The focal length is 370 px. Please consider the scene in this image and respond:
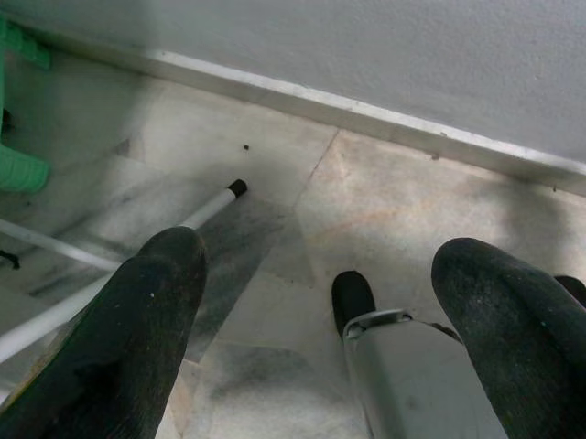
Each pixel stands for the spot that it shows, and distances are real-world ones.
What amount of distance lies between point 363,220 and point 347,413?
318mm

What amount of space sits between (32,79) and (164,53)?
47.2cm

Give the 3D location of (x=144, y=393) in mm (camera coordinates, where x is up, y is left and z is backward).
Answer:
(-32, 28, -65)

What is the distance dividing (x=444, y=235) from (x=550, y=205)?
182 mm

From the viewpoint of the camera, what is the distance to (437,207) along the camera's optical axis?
0.64 m

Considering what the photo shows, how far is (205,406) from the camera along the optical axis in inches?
24.08

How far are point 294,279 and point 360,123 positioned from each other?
295 millimetres

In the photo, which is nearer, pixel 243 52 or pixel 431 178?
pixel 243 52

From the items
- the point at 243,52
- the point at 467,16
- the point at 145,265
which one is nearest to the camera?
the point at 145,265

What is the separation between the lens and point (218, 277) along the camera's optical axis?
2.174ft

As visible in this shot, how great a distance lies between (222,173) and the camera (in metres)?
0.70

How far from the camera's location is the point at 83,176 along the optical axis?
79.8 centimetres

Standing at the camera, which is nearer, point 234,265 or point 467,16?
point 467,16

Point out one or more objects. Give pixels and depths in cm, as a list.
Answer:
- marble floor [404, 209]: 64.3 cm

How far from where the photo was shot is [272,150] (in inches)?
27.09

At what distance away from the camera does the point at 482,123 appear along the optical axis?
0.51 m

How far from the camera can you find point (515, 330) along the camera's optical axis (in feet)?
0.22

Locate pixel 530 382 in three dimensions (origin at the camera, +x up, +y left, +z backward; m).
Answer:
(-0.029, -0.041, -0.064)
